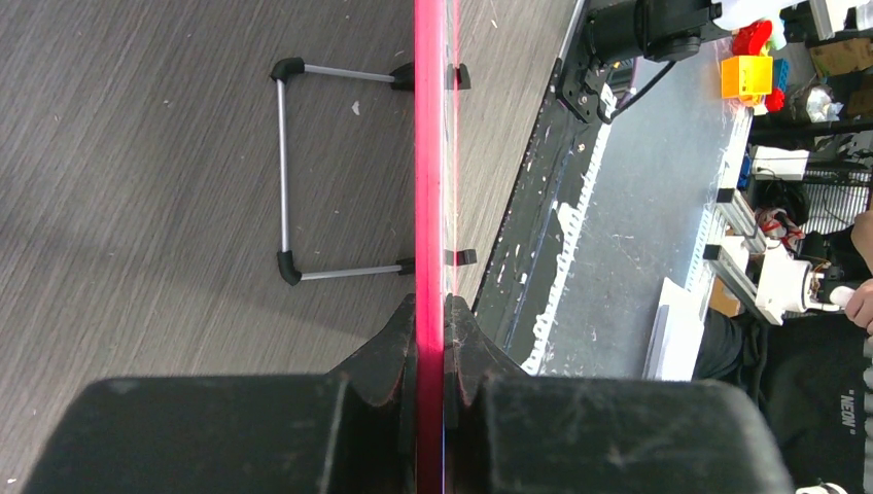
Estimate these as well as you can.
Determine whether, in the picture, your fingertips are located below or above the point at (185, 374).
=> The fingertips appear above the point at (185, 374) in the picture.
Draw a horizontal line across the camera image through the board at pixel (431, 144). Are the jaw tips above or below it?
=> In the camera image, the jaw tips are below the board at pixel (431, 144).
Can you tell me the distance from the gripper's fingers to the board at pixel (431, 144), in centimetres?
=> The gap between the jaw tips and the board at pixel (431, 144) is about 7.4 cm.
